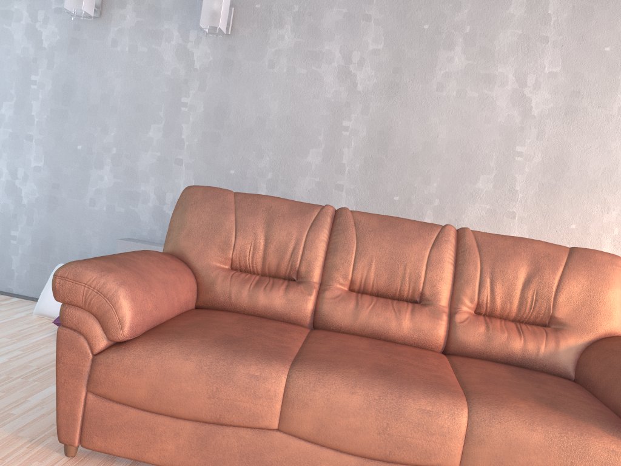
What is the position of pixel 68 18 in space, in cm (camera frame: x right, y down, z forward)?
(-159, -141, 353)

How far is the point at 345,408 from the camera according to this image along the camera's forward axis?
1.63 m

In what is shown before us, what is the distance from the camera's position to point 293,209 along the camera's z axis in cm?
246

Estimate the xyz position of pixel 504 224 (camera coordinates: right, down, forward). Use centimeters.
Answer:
(117, -5, 325)

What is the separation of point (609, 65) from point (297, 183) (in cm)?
196

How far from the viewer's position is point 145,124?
11.5ft

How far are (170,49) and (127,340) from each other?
229 centimetres

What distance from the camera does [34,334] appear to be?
9.72 ft

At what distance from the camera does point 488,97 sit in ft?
10.6

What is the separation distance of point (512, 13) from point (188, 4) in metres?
2.00

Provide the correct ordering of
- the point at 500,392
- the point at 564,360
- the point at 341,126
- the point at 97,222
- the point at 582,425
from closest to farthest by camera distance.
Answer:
the point at 582,425, the point at 500,392, the point at 564,360, the point at 341,126, the point at 97,222

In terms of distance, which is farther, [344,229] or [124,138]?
[124,138]

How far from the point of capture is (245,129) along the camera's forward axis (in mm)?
3415

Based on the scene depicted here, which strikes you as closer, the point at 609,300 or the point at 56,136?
the point at 609,300

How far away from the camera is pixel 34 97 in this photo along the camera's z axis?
3.58m

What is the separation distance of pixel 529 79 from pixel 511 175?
57 cm

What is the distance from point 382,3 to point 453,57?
545 mm

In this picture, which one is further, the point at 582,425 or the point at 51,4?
the point at 51,4

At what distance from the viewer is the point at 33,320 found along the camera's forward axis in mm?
3197

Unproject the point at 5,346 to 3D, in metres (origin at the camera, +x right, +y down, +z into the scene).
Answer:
(-1.54, 0.57, 2.71)

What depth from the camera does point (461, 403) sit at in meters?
1.64

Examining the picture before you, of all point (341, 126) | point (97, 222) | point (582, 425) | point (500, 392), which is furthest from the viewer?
point (97, 222)

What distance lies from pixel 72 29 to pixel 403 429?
129 inches
